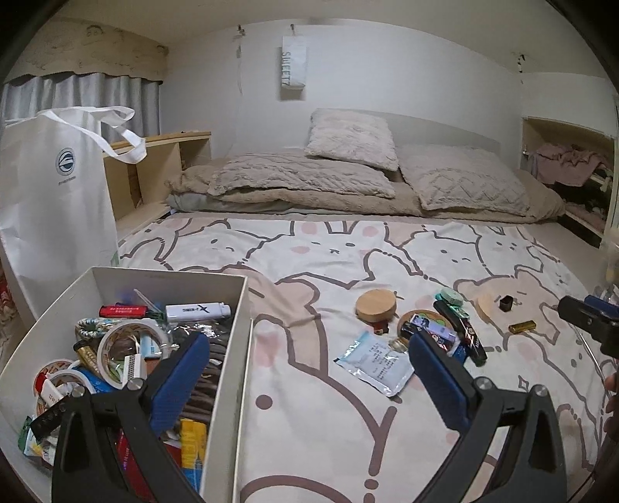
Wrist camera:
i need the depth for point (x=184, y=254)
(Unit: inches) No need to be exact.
21 inches
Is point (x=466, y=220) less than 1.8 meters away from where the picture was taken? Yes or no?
Yes
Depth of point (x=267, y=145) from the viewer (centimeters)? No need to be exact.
110 centimeters
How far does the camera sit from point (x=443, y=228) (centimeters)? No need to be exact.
64 centimeters
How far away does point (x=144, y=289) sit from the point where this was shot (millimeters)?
270 millimeters
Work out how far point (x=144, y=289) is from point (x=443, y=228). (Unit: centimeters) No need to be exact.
76 centimeters
